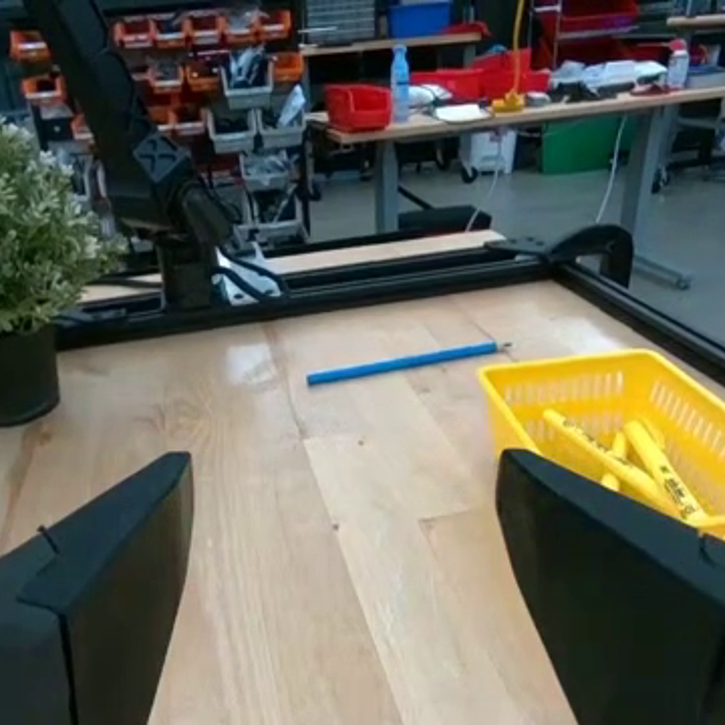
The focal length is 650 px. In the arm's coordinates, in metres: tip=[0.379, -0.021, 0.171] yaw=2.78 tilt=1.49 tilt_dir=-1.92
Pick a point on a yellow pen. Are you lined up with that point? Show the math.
Yellow pen: pixel (647, 450)
Going straight down, the gripper lands: below the image
Gap right in the image ≈ 0.178 m
Gap up in the image ≈ 0.215 m
Image right, in the arm's axes = (cos(yaw), sin(yaw)) = (cos(2.78), sin(2.78)) = (-0.935, 0.354)
Image up, in the arm's axes = (-sin(yaw), cos(yaw)) = (-0.354, -0.935)
Move = gap right · image right + gap up · image up = 0.178 · (-0.935, 0.354) + 0.215 · (-0.354, -0.935) = (-0.243, -0.138) m
New position = tip + move = (0.379, -0.021) + (-0.243, -0.138) = (0.136, -0.159) m
Distance to move = √((-0.243)² + (-0.138)²) = 0.279 m
Lined up (within 0.02 m)? 0.279 ≥ 0.02, so no
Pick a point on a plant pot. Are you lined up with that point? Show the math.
Plant pot: pixel (3, 363)
Going straight down, the gripper lands: below the image
Gap right in the image ≈ -0.221 m
Gap up in the image ≈ 0.322 m
Image right, in the arm's axes = (cos(yaw), sin(yaw)) = (cos(2.78), sin(2.78)) = (-0.935, 0.354)
Image up, in the arm's axes = (-sin(yaw), cos(yaw)) = (-0.354, -0.935)
Move = gap right · image right + gap up · image up = -0.221 · (-0.935, 0.354) + 0.322 · (-0.354, -0.935) = (0.093, -0.379) m
New position = tip + move = (0.379, -0.021) + (0.093, -0.379) = (0.472, -0.400) m
Distance to move = √(0.093² + (-0.379)²) = 0.390 m
Lined up (within 0.02 m)? 0.390 ≥ 0.02, so no
